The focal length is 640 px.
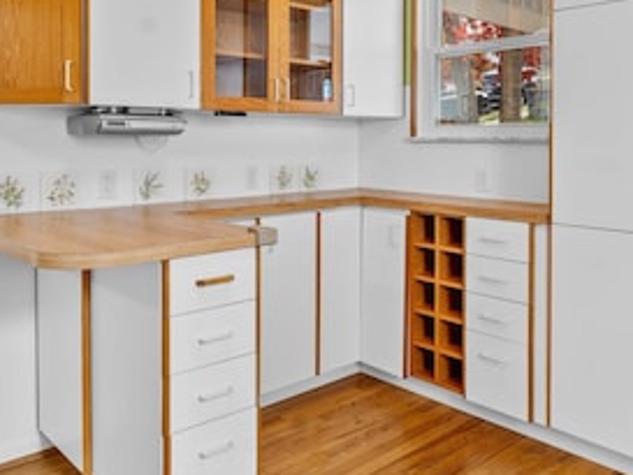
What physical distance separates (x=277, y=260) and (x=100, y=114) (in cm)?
94

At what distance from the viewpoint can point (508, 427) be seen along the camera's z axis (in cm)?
276

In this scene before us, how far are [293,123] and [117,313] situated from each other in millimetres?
1625

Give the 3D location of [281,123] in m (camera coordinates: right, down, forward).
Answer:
(-0.18, -0.60, 3.27)

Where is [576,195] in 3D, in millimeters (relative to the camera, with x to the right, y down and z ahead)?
(965, -167, 2370)

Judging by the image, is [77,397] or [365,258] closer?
[77,397]

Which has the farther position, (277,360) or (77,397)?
(277,360)

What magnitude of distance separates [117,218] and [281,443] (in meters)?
1.09

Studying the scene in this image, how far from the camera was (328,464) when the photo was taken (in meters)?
2.48

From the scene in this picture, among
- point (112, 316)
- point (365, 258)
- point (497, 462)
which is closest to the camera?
point (112, 316)

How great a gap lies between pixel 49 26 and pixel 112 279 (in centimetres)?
91

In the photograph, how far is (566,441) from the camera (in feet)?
8.51

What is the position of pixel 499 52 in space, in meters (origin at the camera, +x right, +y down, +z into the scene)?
(0.89, -0.91, 3.01)

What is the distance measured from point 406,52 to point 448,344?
4.96 ft

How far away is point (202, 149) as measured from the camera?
2.98 meters

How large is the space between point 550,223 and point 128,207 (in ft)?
5.63

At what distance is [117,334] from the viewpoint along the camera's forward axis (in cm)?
201

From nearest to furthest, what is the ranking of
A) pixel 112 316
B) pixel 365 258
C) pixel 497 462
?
1. pixel 112 316
2. pixel 497 462
3. pixel 365 258

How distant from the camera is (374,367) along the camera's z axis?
10.5 ft

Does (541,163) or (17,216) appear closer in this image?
(17,216)

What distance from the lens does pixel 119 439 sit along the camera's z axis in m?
2.06

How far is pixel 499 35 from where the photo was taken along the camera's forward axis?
299 centimetres

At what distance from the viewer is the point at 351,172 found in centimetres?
363
